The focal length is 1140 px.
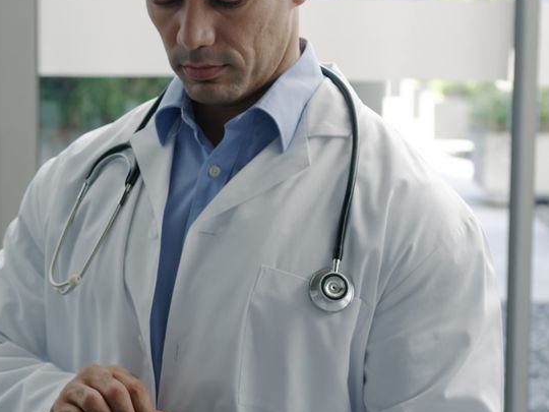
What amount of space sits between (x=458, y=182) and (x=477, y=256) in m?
1.08

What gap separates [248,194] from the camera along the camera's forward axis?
4.11ft

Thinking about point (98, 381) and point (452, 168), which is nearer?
point (98, 381)

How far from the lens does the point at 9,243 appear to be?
1.44 metres

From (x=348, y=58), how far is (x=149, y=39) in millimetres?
389

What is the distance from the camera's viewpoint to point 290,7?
128cm

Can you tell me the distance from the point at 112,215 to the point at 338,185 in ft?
0.89

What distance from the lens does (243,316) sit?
123cm

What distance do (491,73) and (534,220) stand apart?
0.98 ft

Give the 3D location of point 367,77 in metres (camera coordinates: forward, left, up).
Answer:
(2.23, -0.18, 0.25)

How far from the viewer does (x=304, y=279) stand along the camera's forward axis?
1.22 m

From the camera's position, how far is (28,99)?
7.43 ft

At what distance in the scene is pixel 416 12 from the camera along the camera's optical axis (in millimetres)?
2222

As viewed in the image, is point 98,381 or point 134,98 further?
point 134,98

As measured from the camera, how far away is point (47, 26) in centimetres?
225

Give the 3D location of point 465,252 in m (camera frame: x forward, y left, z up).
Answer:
(1.21, -0.20, -0.05)

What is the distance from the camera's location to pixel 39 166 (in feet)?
7.49

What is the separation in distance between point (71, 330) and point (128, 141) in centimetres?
24

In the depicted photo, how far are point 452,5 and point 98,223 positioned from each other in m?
1.11

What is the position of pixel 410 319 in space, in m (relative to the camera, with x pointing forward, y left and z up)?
(1.19, -0.14, -0.12)

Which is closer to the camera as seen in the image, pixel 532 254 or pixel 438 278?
pixel 438 278
